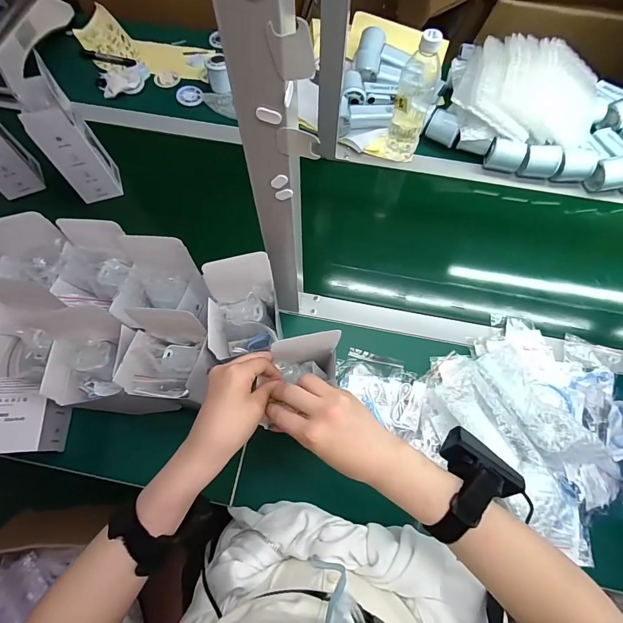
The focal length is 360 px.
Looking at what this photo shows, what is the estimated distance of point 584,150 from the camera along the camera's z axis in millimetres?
675

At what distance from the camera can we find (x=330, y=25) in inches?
19.30

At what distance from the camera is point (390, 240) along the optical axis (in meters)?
1.25

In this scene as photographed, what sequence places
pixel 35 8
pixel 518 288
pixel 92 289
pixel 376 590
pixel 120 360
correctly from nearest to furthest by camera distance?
pixel 376 590
pixel 120 360
pixel 92 289
pixel 518 288
pixel 35 8

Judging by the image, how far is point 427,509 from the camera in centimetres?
29.5

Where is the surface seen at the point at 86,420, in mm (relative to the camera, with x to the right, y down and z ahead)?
(-331, 161, 524)

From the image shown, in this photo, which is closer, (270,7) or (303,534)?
(270,7)

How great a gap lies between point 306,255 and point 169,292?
63.6 cm

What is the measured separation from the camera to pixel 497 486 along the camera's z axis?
11.80 inches

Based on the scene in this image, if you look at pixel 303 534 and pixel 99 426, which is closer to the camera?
pixel 303 534

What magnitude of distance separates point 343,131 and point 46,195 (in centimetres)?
62.8

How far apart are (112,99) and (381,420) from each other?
858 mm

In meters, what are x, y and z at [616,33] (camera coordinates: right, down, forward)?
(0.938, -0.853, 1.092)

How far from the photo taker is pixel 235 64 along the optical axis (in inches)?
8.66

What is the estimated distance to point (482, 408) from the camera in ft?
1.50

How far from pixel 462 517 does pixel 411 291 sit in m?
0.40

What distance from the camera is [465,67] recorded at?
708 mm

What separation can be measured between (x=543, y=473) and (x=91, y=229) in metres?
0.59

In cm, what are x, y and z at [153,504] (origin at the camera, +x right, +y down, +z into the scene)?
(-13.1, 16.0, 29.4)

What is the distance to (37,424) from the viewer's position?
0.47 metres

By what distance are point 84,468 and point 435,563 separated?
0.47m

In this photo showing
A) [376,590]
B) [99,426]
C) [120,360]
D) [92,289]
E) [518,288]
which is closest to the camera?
[376,590]
